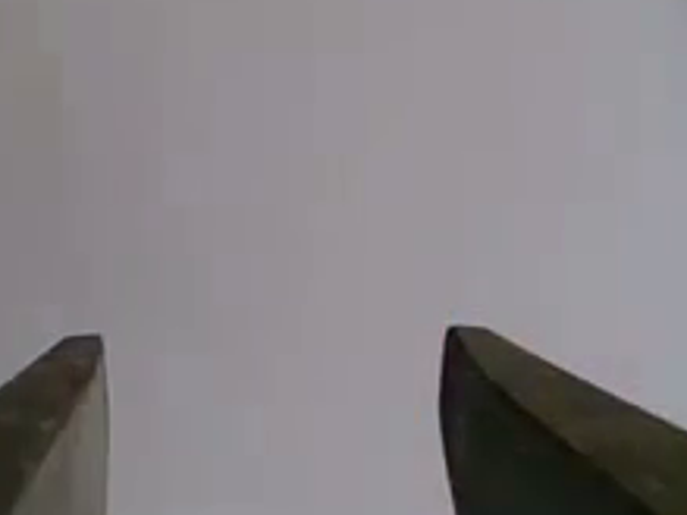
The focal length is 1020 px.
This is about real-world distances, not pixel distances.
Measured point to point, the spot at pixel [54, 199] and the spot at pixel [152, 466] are 0.06 m apart.
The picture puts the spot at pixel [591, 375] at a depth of 0.27 m.
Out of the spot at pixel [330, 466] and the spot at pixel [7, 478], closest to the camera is the spot at pixel [7, 478].
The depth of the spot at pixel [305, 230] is 0.24 m.
